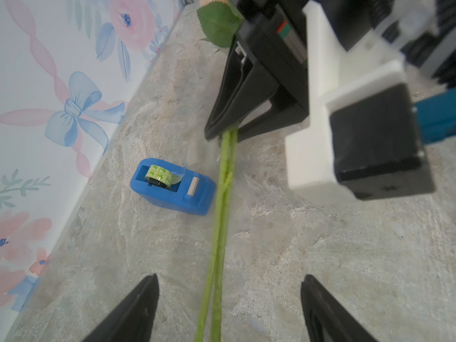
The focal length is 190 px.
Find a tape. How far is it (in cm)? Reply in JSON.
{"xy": [160, 177], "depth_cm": 26.2}
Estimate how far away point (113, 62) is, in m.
0.439
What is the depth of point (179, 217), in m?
0.290
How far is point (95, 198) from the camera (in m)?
0.359
